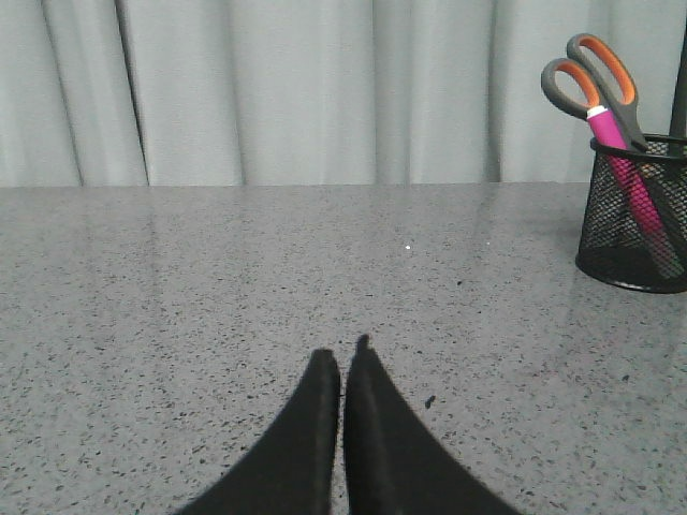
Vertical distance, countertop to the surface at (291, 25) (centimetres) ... 17.4
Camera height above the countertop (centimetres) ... 16.9
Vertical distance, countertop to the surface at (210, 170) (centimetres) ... 1.8
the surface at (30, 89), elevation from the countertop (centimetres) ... 10.7
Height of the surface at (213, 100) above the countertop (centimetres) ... 9.6
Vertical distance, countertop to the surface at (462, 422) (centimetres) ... 0.0
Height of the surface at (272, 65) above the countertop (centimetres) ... 13.2
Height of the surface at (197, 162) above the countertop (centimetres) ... 2.8
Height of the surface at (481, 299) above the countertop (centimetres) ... 0.0
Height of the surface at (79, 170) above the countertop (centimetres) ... 1.7
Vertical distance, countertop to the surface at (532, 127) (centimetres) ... 6.4
